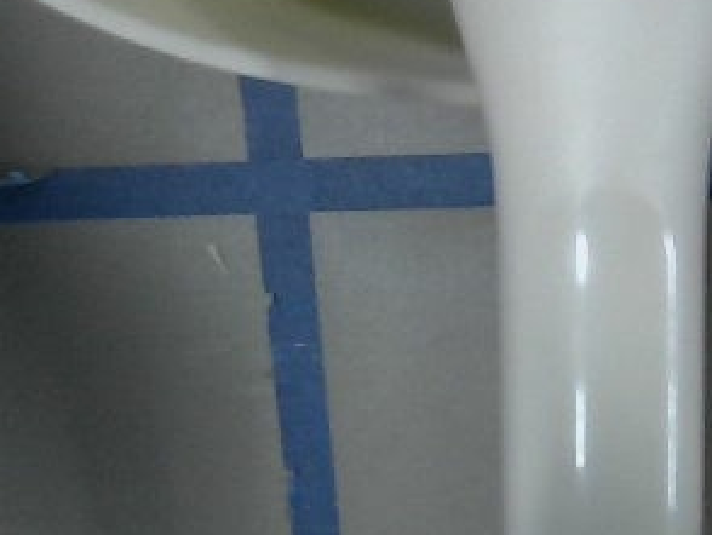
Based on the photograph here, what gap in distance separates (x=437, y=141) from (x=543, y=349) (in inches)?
3.09

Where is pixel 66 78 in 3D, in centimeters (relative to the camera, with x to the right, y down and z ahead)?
(-5.0, -3.3, 20.7)

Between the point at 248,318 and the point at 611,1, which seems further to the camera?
the point at 248,318

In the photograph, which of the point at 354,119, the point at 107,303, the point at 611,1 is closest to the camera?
the point at 611,1

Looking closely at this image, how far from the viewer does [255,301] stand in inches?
8.40

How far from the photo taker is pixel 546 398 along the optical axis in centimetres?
12.6

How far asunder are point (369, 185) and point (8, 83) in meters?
0.066

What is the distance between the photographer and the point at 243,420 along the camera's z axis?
0.728 feet

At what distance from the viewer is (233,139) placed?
0.204m

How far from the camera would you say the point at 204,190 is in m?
0.208

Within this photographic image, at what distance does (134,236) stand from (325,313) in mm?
37

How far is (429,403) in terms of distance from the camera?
0.214m

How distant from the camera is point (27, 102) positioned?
0.209 meters

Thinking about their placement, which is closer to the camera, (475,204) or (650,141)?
(650,141)

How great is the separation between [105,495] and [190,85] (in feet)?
0.281

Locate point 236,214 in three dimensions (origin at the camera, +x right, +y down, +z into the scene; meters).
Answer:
(-0.021, -0.010, 0.209)

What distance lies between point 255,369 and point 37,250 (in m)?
0.045

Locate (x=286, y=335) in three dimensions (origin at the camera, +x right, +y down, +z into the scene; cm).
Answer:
(-1.3, 1.3, 21.4)

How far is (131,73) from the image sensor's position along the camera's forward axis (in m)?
0.204

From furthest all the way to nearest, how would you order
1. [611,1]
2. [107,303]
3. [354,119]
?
[107,303] > [354,119] > [611,1]

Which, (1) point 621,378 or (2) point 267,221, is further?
(2) point 267,221

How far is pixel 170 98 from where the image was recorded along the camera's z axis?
20.4 cm

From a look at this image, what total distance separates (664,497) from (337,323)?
0.098 m
